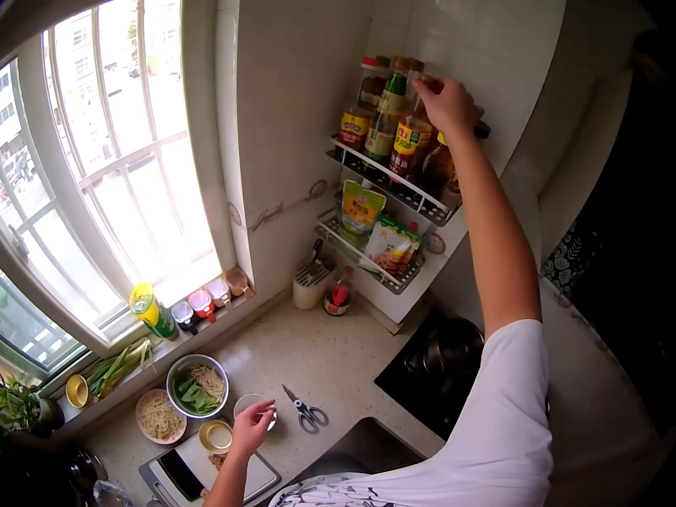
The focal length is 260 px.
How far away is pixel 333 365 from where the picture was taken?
0.862 meters

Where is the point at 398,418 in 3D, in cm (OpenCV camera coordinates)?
(21.7, 57.3, 75.8)

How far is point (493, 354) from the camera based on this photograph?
0.245 m

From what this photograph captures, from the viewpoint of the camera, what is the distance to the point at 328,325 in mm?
977

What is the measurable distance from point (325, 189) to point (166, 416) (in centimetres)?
89.0

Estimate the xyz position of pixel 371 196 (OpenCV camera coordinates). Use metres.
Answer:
(0.084, -0.142, 0.643)

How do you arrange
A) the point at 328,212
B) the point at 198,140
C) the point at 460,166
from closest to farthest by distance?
the point at 460,166, the point at 198,140, the point at 328,212

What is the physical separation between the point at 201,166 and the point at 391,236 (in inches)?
18.82

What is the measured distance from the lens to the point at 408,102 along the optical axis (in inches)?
16.09

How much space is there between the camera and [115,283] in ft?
1.855

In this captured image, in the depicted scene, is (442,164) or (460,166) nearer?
(460,166)

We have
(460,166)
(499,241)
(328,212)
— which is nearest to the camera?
(499,241)

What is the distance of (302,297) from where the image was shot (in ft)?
3.033

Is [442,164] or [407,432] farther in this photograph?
[407,432]

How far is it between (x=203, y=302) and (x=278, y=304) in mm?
323

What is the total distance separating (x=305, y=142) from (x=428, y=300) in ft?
2.741

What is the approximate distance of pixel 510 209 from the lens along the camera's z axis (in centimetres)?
28.2

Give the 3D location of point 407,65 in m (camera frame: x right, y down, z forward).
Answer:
(0.130, -0.335, 0.366)

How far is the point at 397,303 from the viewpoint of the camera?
917mm

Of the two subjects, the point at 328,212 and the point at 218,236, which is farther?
the point at 328,212

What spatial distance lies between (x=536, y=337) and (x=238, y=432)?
54.5 cm

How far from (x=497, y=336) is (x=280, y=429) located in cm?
72.9

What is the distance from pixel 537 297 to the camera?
0.839ft
